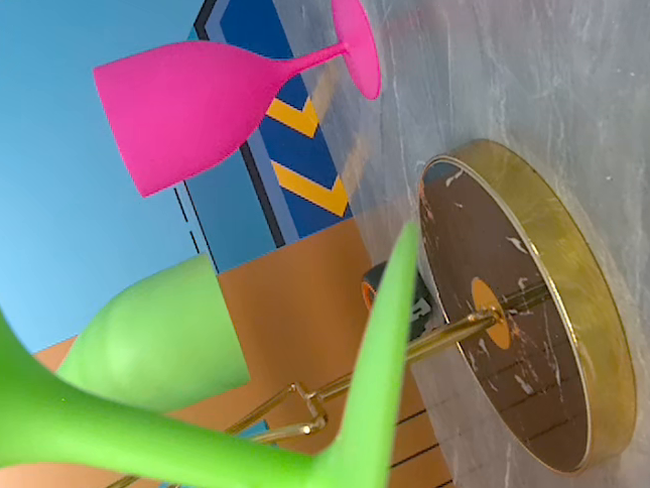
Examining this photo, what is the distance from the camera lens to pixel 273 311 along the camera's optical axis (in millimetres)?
693

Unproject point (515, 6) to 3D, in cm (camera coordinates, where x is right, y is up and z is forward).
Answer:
(7.1, 8.3, 25.3)

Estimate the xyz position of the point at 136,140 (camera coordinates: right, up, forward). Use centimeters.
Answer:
(-11.1, 5.7, 39.7)

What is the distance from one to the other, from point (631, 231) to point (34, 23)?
629 millimetres

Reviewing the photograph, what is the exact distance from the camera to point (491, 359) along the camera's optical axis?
0.36 m

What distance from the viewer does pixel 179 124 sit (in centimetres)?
40.4

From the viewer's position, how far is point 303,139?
706 mm

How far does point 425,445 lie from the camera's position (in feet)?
2.31

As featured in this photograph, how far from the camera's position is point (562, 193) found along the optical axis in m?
0.27

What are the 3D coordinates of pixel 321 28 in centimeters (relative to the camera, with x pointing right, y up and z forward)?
(-0.3, 15.7, 52.5)

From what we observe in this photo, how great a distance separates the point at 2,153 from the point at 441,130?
48.7 cm

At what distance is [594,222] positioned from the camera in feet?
0.84

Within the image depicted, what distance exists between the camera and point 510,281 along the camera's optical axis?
0.974 feet

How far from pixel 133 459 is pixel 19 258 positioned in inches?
24.68

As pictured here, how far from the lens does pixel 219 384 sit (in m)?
0.40

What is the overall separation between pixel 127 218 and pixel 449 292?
40.2cm
